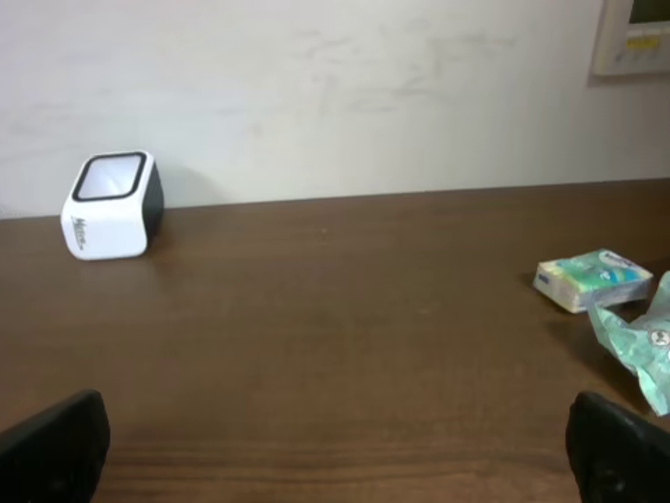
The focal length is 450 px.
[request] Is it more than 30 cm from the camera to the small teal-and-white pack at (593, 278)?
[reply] yep
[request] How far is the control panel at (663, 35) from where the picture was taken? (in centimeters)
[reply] 54.9 cm from the camera.
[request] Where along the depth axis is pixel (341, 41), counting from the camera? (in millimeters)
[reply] I'd estimate 545 mm.
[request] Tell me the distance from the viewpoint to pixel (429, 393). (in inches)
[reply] Pixel (429, 393) sits about 12.5 in away.
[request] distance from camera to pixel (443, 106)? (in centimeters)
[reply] Roughly 58.5 cm.
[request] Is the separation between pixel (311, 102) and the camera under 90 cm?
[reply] yep
